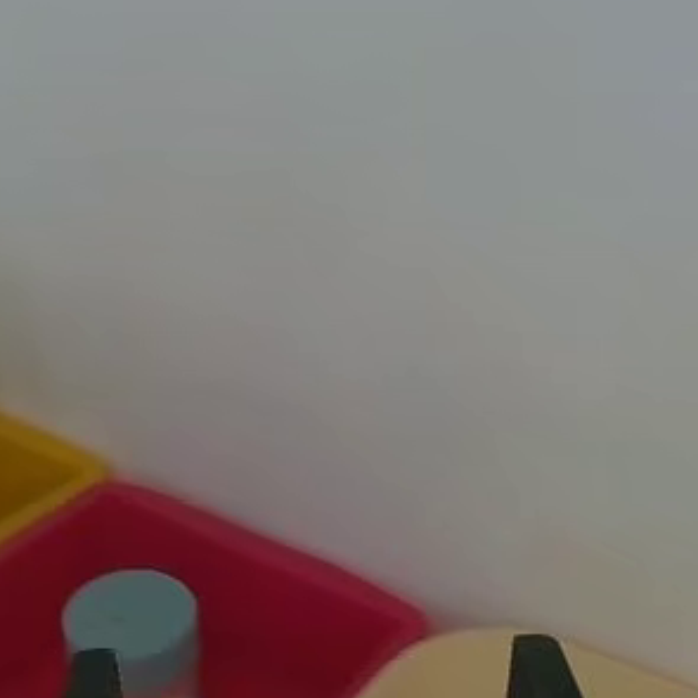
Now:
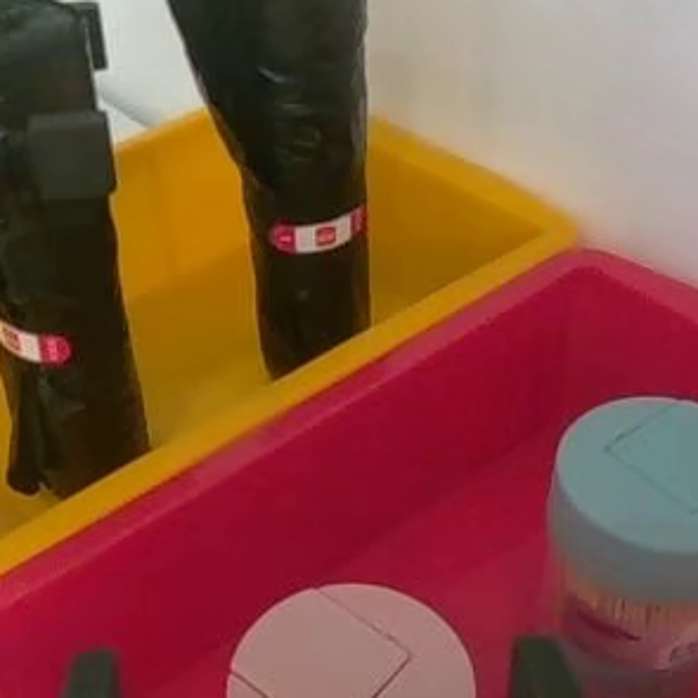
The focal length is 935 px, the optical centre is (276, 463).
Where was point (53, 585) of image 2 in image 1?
out of view
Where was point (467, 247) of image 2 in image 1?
[39, 486]
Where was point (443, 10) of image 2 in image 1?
[3, 328]
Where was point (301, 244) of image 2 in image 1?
out of view
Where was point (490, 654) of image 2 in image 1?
out of view
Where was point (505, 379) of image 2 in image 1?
[62, 575]
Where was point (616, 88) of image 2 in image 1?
[112, 378]
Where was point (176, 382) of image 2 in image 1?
out of view
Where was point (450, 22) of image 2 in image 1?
[8, 336]
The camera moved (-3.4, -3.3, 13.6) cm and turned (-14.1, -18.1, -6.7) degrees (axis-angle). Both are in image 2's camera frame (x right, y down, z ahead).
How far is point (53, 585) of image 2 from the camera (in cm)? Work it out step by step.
In image 1: out of view, so can't triangulate
Depth: about 23.0 cm
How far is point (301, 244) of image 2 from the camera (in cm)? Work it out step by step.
In image 1: out of view, so can't triangulate
Depth: about 31.7 cm
